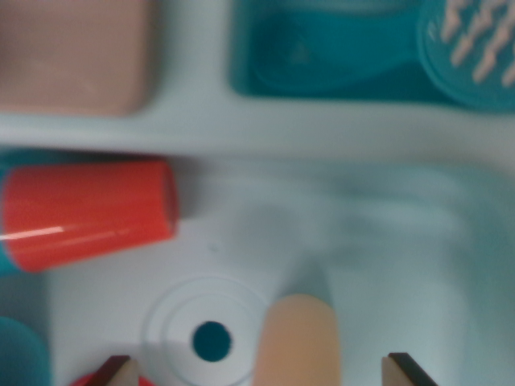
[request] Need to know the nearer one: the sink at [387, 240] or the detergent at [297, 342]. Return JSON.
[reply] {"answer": "detergent"}
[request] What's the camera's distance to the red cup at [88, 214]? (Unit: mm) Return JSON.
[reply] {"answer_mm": 172}
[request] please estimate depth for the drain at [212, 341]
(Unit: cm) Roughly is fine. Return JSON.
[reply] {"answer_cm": 21}
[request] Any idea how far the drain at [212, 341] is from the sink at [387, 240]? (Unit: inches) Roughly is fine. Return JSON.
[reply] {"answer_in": 3}
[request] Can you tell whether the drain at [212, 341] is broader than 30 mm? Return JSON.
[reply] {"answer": false}
